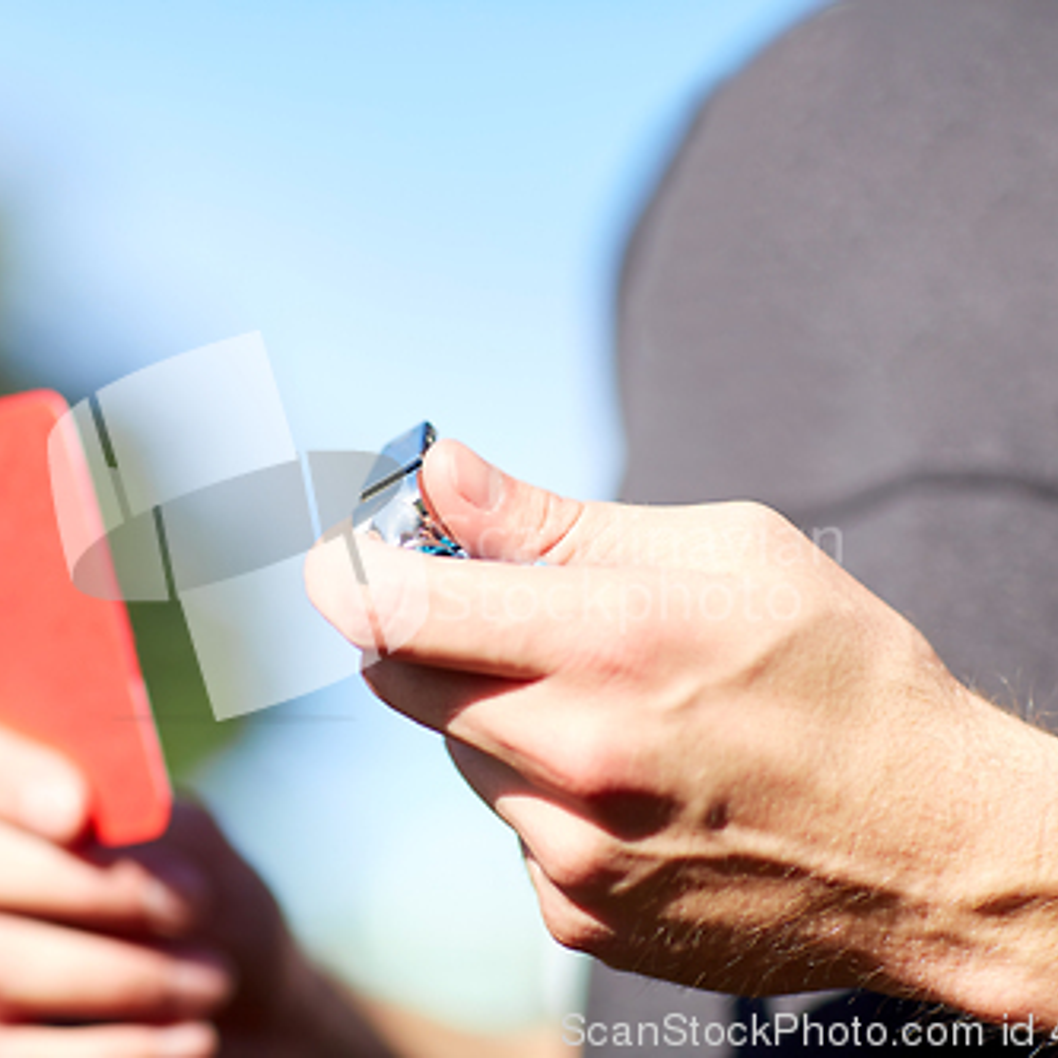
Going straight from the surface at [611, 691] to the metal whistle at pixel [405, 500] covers 50 mm.
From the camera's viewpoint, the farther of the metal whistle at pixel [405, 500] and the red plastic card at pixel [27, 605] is the red plastic card.
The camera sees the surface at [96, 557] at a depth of 224 mm.
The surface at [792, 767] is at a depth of 199 mm.
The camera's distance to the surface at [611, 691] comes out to 191 mm.
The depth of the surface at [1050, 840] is 210 mm.
